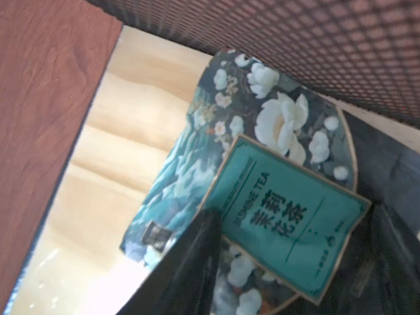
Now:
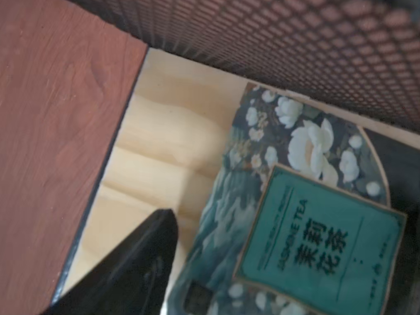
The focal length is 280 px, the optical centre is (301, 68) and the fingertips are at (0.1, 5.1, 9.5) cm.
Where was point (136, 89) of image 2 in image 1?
[109, 67]
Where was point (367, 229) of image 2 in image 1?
[327, 208]
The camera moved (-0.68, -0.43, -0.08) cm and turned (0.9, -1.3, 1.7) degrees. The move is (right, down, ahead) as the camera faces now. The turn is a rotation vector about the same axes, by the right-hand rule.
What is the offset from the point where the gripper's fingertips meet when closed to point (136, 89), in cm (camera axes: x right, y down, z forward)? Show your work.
Match in image 1: (109, 67)
Lens distortion: small
Corrected for the turn = (109, 67) rotated by (-0.9, 1.3, -1.7) degrees = (118, 77)
Disparity in x = 118 - 136 = -18 px
Pixels from centre = 118 - 301 = -183 px
Depth = (focal length * move right - pixels from centre * move ahead) / disparity = (280 * (-0.68) - (-183) * (-0.08)) / (-18) = (-190.4 - 14.64) / (-18) = -205.04 / (-18) = 11.4 cm
Right of the camera = (x - centre x) * depth / focal length = (136 - 301) * 11.4 / 280 = -6.7 cm
Down from the camera = (y - centre y) * depth / focal length = (89 - 68) * 11.4 / 280 = 0.9 cm
From the fingertips = (right, down, depth) - fingertips = (-6.7, 0.9, 11.4) - (0.1, 5.1, 9.5) = (-6.8, -4.2, 1.9) cm
Would the fingertips close on that exact spot? no
